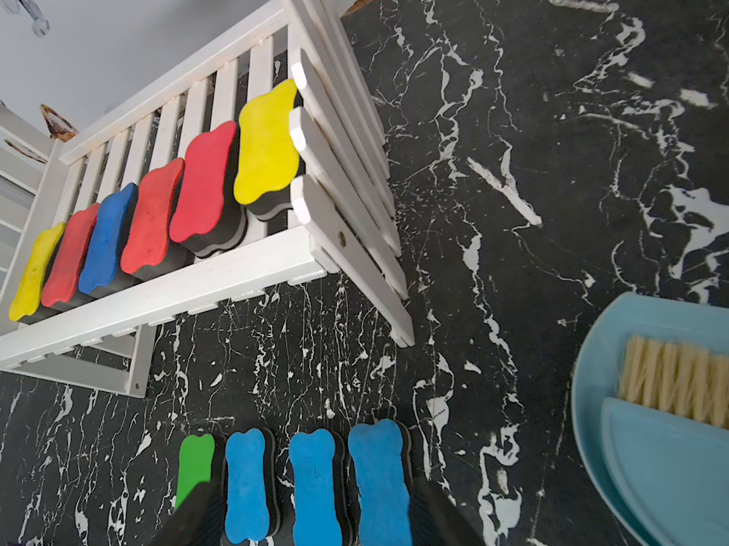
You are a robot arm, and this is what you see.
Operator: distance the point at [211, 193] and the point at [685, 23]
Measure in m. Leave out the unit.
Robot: 0.344
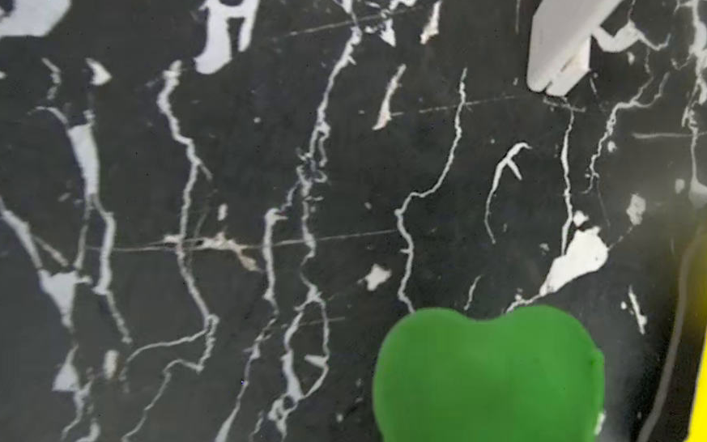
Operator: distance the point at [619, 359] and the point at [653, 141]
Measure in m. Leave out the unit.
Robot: 0.059
